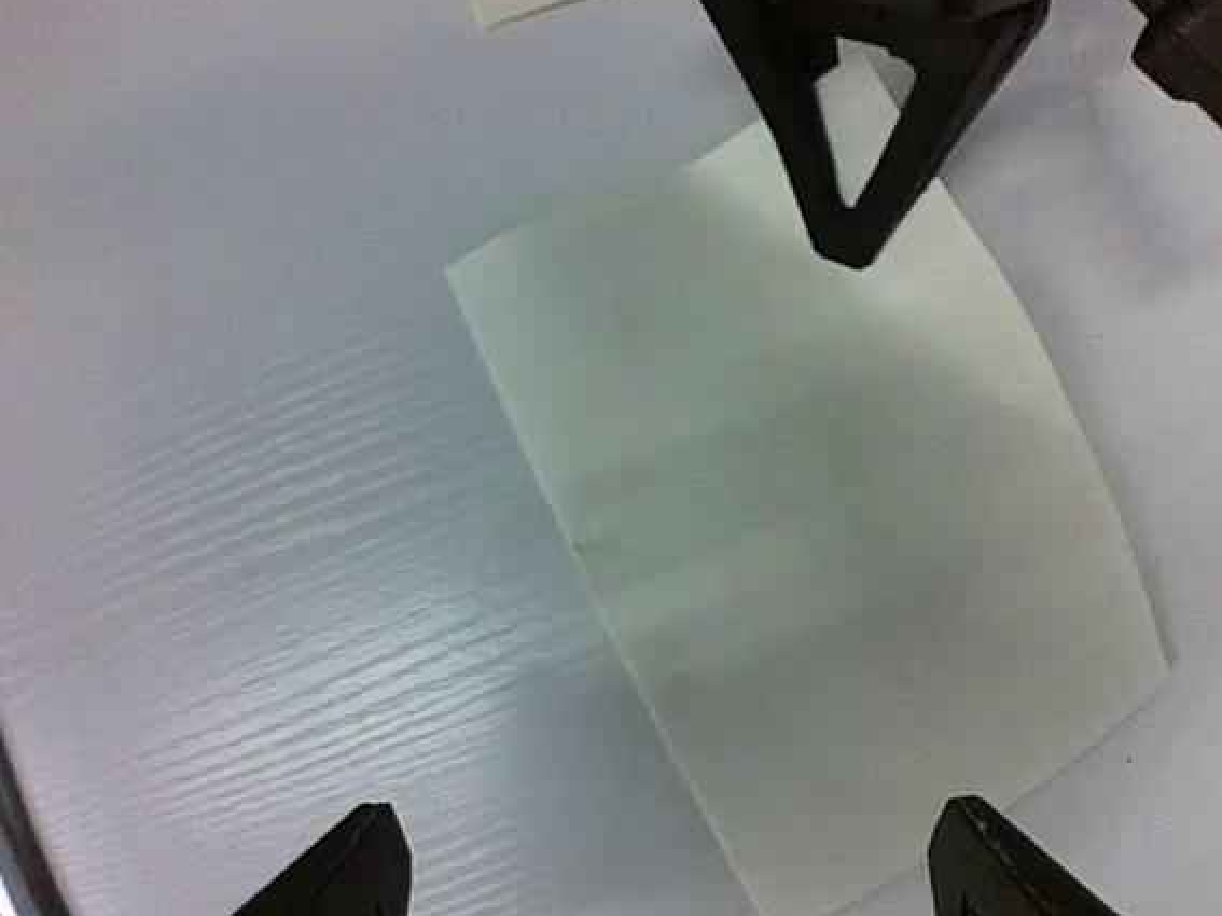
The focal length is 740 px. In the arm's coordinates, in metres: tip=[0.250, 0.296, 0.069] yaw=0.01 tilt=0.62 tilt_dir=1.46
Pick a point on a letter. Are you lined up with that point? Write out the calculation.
Letter: pixel (820, 578)
Where the gripper would land if it went straight down: (645, 743)
Offset right in the picture ~ 0.043 m
Offset up in the picture ~ 0.039 m
Picture right, in the arm's axes = (cos(yaw), sin(yaw)) = (cos(0.01), sin(0.01)) = (1.000, 0.010)
Picture up, in the arm's axes = (-sin(yaw), cos(yaw)) = (-0.010, 1.000)
Move = offset right * picture right + offset up * picture up = 0.043 * (1.000, 0.010) + 0.039 * (-0.010, 1.000) = (0.043, 0.039) m
Target = tip + move = (0.250, 0.296) + (0.043, 0.039) = (0.293, 0.335) m
Distance to move = sqrt(0.043**2 + 0.039**2) = 0.058 m
Lined up (within 0.02 m)? 0.058 >= 0.02, so no
